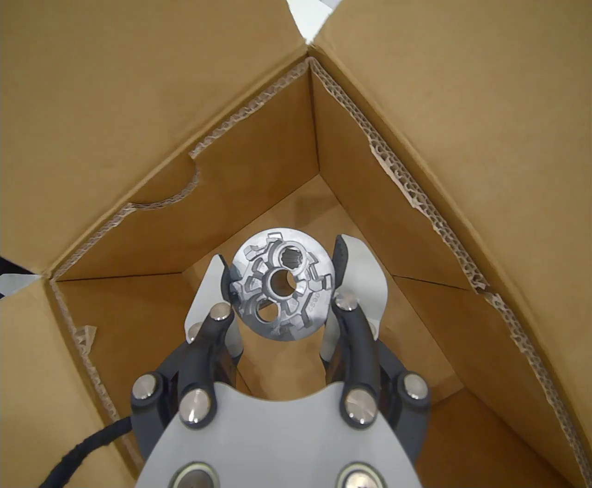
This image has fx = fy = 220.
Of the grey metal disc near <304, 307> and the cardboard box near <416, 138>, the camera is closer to the cardboard box.
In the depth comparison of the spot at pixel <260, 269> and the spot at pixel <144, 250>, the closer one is the spot at pixel <260, 269>.
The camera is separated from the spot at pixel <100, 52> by 8.8 cm.
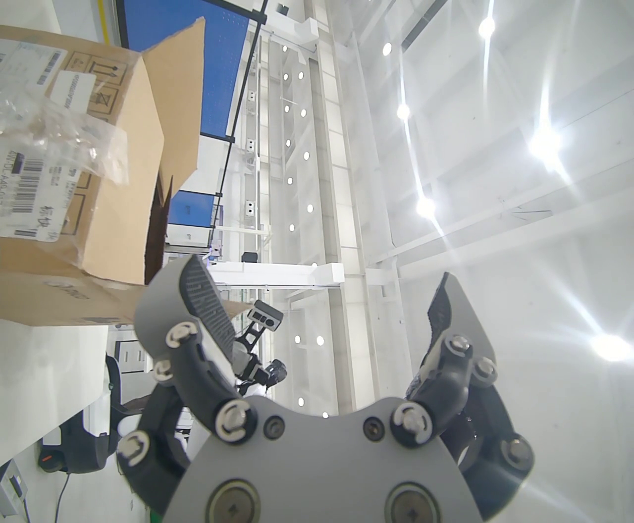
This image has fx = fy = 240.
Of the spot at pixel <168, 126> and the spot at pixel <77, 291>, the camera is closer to the spot at pixel <77, 291>.
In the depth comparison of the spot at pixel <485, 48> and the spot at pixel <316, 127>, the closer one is the spot at pixel <485, 48>.
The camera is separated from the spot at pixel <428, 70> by 436.0 cm.
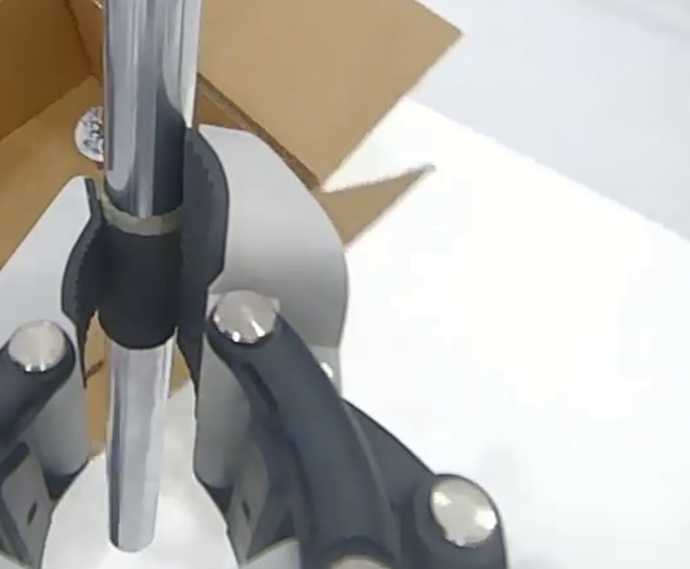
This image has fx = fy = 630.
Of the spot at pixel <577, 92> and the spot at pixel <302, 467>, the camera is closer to the spot at pixel <302, 467>.
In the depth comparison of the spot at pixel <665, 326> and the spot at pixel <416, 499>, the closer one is the spot at pixel <416, 499>.
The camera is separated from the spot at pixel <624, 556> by 51.7 cm.
